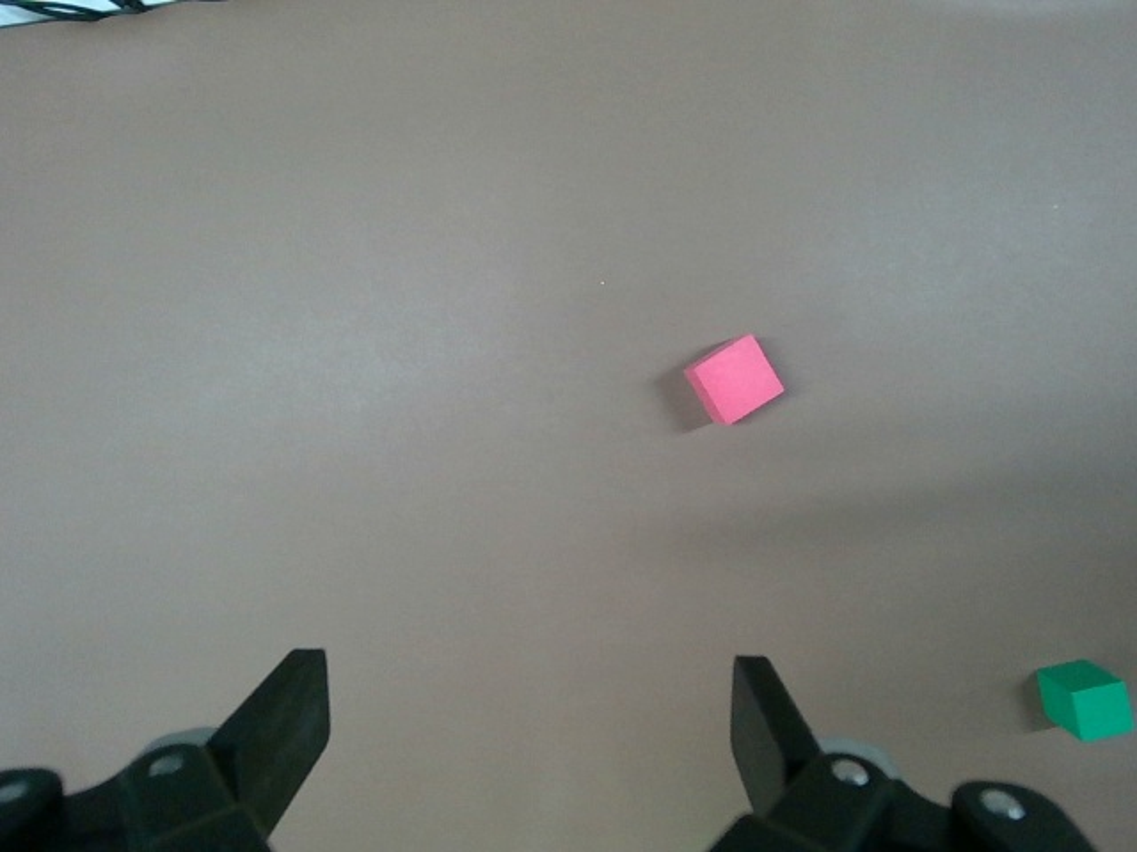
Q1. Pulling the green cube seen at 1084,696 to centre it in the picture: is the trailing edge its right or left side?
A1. right

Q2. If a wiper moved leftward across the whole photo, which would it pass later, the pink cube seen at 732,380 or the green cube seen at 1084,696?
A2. the pink cube

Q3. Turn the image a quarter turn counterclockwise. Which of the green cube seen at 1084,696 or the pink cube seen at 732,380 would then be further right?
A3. the green cube

